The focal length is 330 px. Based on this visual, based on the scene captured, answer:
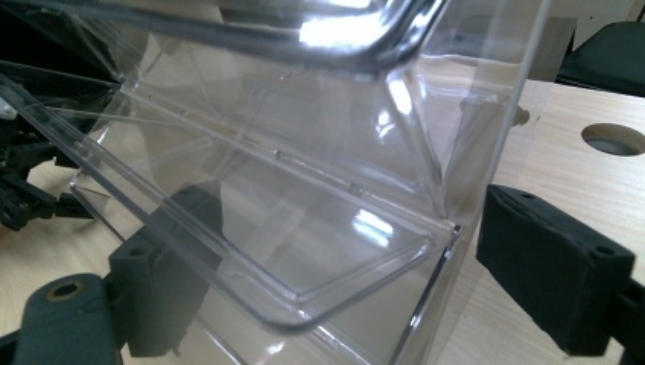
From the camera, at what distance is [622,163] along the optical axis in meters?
0.290

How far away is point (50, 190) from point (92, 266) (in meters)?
0.159

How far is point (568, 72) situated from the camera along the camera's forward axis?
0.896m

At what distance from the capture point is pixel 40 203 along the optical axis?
291 millimetres

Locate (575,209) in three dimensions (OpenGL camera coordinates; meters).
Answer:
(0.203, -0.022, -0.262)

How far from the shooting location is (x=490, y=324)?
0.210m

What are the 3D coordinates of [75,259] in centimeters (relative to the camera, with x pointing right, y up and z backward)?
(-22.7, -7.1, -30.2)

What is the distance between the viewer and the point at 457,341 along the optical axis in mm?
206

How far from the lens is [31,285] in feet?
0.946

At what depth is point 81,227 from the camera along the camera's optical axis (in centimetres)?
33.2

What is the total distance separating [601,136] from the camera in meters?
0.338

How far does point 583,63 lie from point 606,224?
89.5 centimetres

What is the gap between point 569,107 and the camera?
0.357 metres

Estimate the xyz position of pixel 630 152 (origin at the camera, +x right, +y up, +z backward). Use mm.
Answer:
(293, 28, -312)
